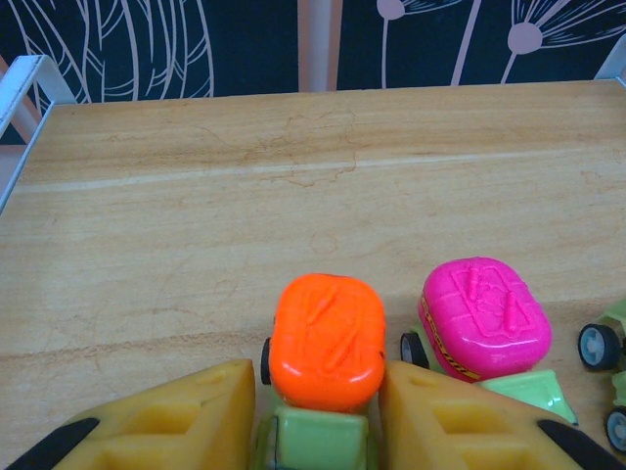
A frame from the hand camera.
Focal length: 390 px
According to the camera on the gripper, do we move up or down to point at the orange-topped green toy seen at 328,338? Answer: up
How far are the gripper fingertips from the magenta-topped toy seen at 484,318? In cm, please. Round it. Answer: 4 centimeters
